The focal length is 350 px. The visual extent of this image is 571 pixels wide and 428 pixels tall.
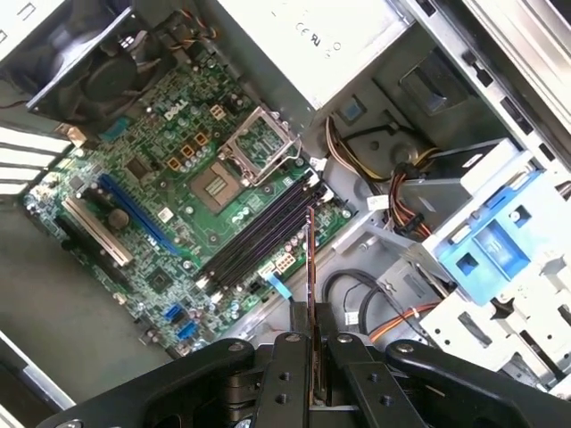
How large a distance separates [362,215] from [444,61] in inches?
7.33

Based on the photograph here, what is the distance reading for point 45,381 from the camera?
215 mm

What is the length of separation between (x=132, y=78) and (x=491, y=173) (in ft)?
0.88

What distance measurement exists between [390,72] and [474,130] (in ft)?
0.36

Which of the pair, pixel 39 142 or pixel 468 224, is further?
pixel 39 142

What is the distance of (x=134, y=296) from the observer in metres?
0.36

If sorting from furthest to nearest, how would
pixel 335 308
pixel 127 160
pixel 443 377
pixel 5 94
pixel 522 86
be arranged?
pixel 335 308 → pixel 127 160 → pixel 5 94 → pixel 522 86 → pixel 443 377

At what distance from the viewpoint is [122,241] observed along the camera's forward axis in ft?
1.18

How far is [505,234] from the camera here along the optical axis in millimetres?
215

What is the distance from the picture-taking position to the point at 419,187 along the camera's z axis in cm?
29.1

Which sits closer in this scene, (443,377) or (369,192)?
(443,377)

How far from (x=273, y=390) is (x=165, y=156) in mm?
313

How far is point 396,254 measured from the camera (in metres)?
0.34

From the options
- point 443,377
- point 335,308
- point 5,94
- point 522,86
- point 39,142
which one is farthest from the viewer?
point 335,308

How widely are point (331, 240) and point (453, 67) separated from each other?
0.21m

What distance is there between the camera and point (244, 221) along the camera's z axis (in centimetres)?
36.2

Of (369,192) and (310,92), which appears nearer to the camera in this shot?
(310,92)

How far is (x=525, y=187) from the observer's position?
0.21 metres

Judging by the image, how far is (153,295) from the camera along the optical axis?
36.6cm

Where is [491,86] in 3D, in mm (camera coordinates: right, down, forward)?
(122, -78, 208)

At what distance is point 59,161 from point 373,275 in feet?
1.14

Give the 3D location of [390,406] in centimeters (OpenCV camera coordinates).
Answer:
(2.3, 4.1, 7.7)

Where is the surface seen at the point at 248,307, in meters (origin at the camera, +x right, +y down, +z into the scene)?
(-0.040, 0.093, 0.369)
